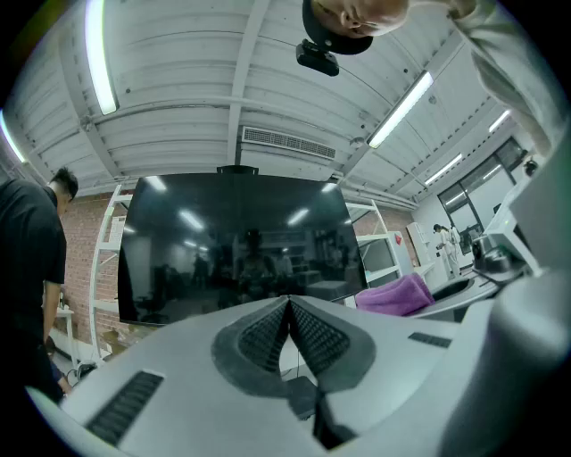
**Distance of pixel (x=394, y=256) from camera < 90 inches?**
yes

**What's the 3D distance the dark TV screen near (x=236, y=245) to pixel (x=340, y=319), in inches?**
21.2

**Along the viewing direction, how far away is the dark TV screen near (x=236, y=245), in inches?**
21.8

